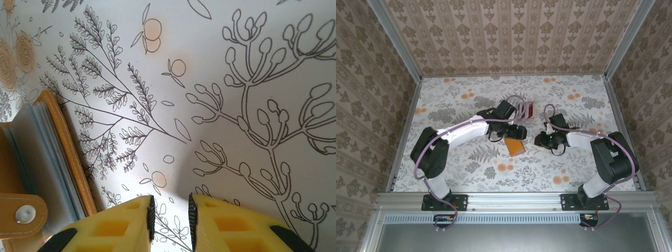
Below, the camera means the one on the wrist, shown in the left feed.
| TCP correction for the snap button near column 23, row 214 | 0.081 m to the left, 0.019 m down. |
| the snap button near column 23, row 214 offset from the jaw tips along pointing direction | 0.011 m. |
